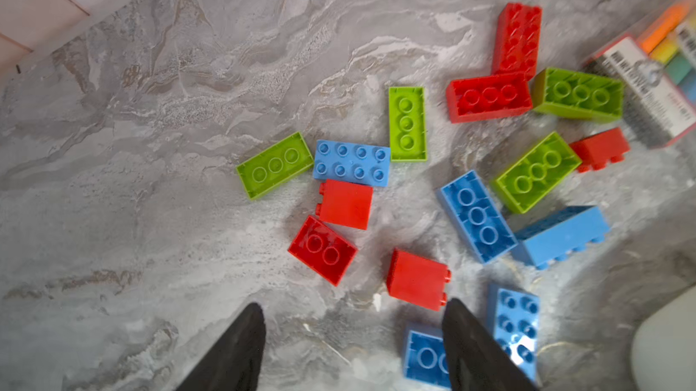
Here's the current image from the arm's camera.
Which direction, right or left, gets the blue lego seen at <467, 201> over to the green brick seen at <286, 159>?
Answer: left
Which way along the image's horizontal axis does the blue brick seen at <348, 162> need to go to meet the blue lego seen at <467, 201>? Reply with left or right.
Answer: right
would the gripper's fingertips end up short of the blue lego seen at <467, 201> after going 30 cm forward?
Answer: no
